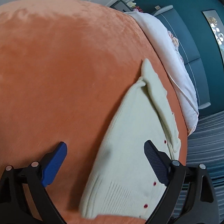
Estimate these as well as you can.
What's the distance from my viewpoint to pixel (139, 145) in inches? 9.0 in
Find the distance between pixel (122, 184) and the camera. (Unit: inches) 6.4 in
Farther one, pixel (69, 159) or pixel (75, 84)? Pixel (75, 84)
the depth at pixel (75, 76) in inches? 5.5 in
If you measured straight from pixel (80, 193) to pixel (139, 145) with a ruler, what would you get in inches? 6.4 in
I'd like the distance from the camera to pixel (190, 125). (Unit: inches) 48.8 in
